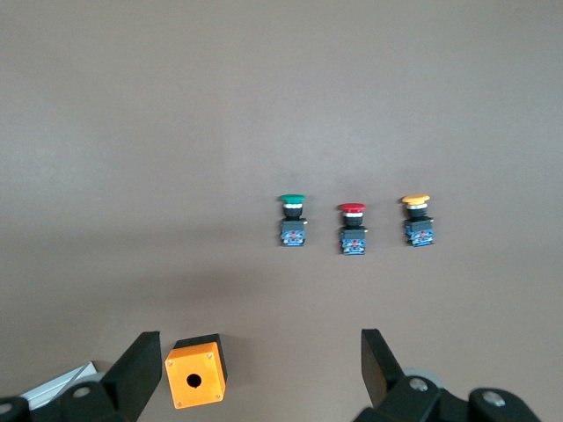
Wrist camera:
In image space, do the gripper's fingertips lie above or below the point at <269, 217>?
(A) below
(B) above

A

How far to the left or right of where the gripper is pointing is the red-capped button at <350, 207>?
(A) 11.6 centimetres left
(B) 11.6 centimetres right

B

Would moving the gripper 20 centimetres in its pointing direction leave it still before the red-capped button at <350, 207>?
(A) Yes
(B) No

A

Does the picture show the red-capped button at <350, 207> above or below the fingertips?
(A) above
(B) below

A

